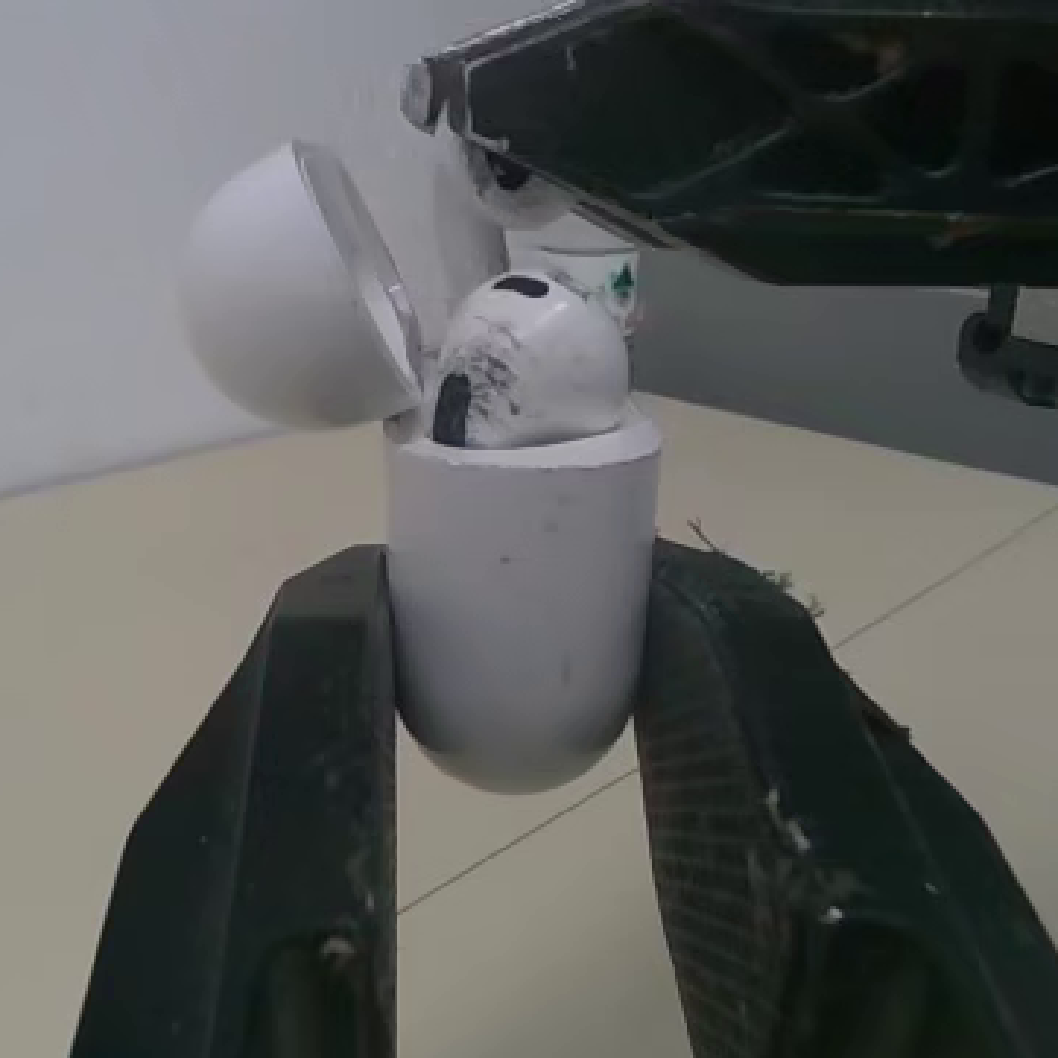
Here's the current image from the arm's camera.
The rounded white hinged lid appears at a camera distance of 8cm.
